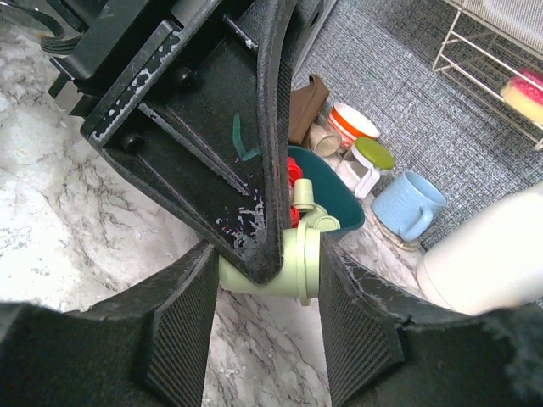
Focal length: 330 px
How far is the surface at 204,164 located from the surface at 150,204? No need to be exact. Approximately 12 in.
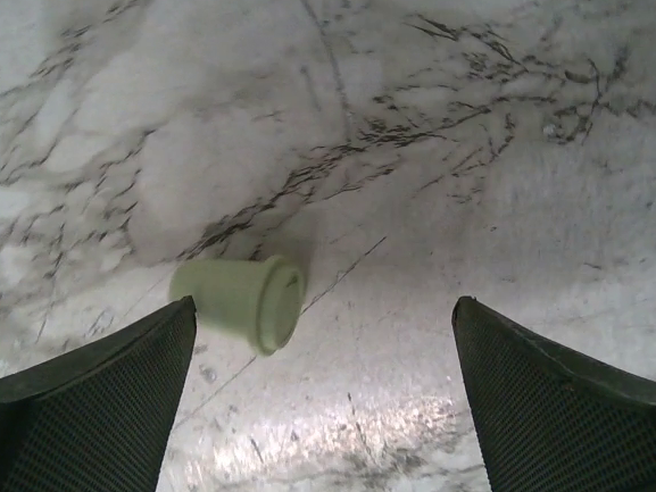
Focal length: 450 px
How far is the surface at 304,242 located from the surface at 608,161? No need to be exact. Approximately 5 in.
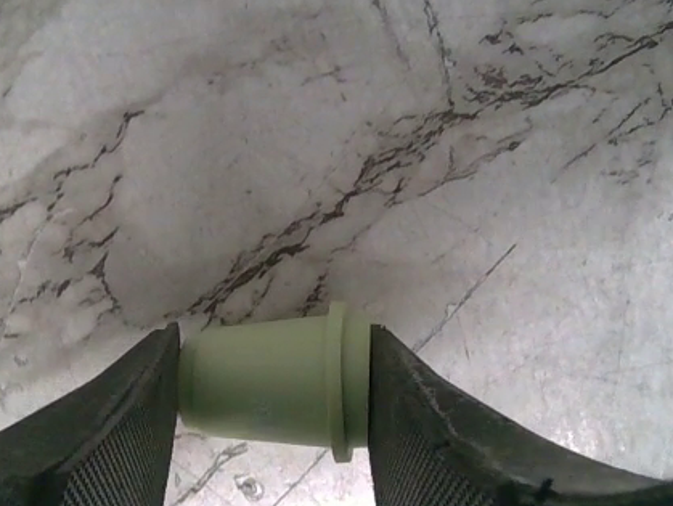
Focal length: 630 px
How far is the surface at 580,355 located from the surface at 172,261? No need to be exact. Approximately 4 in.
